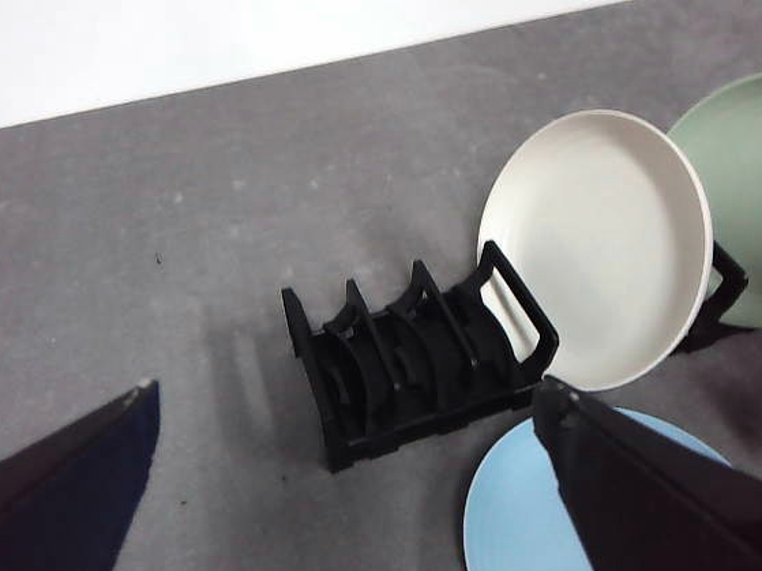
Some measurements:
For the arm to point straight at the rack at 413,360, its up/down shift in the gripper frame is 16.8 centimeters down.
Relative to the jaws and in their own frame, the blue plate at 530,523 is 12.4 centimeters right, 23.7 centimeters down and 22.3 centimeters forward.
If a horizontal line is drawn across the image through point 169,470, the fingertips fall above it.
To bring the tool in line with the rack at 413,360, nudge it right.
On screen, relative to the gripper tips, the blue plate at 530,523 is lower.
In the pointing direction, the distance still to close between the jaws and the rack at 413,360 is 32.7 centimeters.
